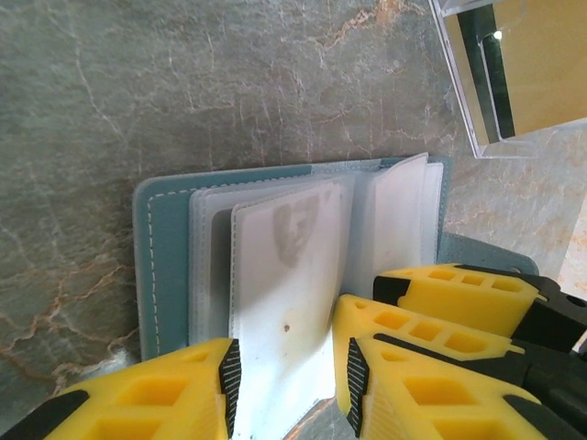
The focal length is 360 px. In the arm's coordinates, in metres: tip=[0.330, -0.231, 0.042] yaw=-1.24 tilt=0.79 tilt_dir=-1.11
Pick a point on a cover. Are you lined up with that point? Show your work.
Cover: at (165, 276)
Going straight down, the gripper lands at: (255, 327)
Offset right in the picture: about -0.020 m
Offset up in the picture: about 0.022 m
Picture right, in the arm's axes = (cos(yaw), sin(yaw)) = (cos(-1.24), sin(-1.24)) = (0.325, -0.946)
Picture up, in the arm's axes = (-sin(yaw), cos(yaw)) = (0.946, 0.325)
Move = offset right * picture right + offset up * picture up = -0.020 * (0.325, -0.946) + 0.022 * (0.946, 0.325) = (0.014, 0.026) m
Goal = tip + move = (0.330, -0.231) + (0.014, 0.026) = (0.344, -0.205) m
Length of the move = sqrt(0.014^2 + 0.026^2) = 0.030 m
Lined up (within 0.02 m)? 0.030 >= 0.02, so no
